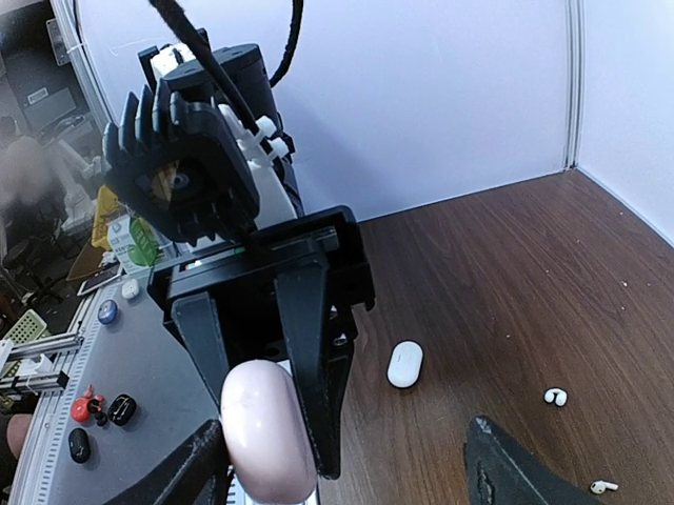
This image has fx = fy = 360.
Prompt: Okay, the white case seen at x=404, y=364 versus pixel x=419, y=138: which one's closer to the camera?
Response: The white case seen at x=404, y=364

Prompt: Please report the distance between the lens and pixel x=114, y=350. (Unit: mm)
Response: Roughly 582 mm

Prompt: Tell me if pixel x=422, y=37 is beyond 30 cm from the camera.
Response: Yes

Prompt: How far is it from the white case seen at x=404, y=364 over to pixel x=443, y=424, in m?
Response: Roughly 0.093 m

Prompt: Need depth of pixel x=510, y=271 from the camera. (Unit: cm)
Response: Roughly 54.1 cm

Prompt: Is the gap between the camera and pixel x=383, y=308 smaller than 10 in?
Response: No

